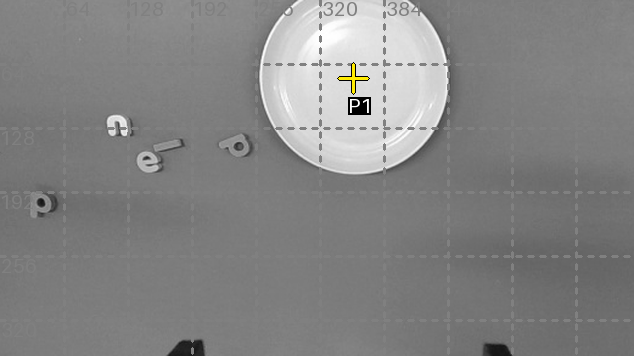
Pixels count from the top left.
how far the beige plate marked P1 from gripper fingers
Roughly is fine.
My estimate: 39 cm.
